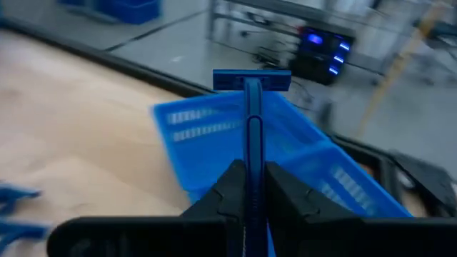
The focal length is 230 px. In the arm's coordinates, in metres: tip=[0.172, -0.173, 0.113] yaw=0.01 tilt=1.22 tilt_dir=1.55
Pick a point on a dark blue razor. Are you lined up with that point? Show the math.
Dark blue razor: pixel (248, 121)
Spot straight below the gripper: (252, 169)
Gap right in the image ≈ -0.004 m
Gap up in the image ≈ 0.012 m
Image right, in the arm's axes = (cos(yaw), sin(yaw)) = (cos(0.01), sin(0.01)) = (1.000, 0.010)
Image up, in the arm's axes = (-sin(yaw), cos(yaw)) = (-0.010, 1.000)
Move = gap right × image right + gap up × image up = -0.004 × (1.000, 0.010) + 0.012 × (-0.010, 1.000) = (-0.004, 0.012) m
Goal = tip + move = (0.172, -0.173) + (-0.004, 0.012) = (0.168, -0.161) m
Distance to move = √((-0.004)² + 0.012²) = 0.013 m
Lined up (within 0.02 m)? 0.013 < 0.02, so yes
